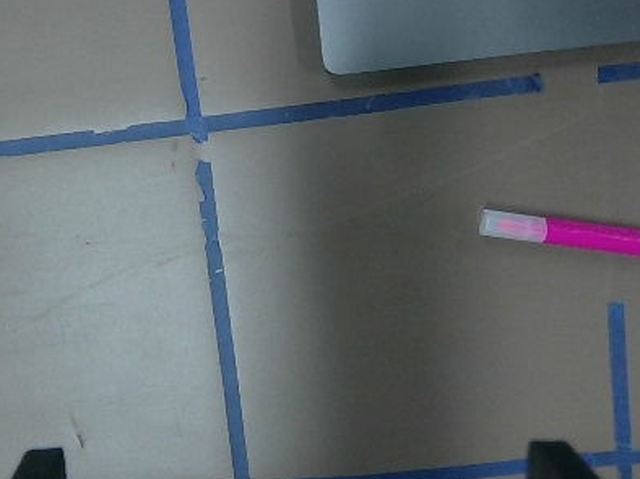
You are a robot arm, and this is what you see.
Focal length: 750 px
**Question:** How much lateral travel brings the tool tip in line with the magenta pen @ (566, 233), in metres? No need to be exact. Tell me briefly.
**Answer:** The left/right gap between the gripper fingers and the magenta pen @ (566, 233) measures 0.18m right.

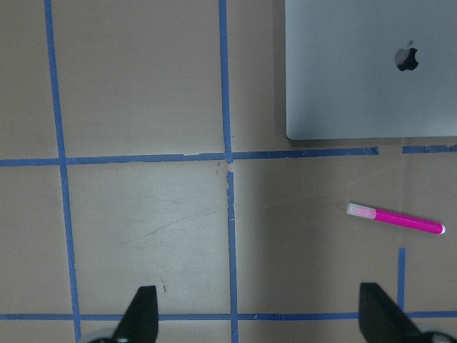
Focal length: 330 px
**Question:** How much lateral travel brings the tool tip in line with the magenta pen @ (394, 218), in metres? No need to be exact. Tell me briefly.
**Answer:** The left/right gap between the gripper fingers and the magenta pen @ (394, 218) measures 0.21m right.

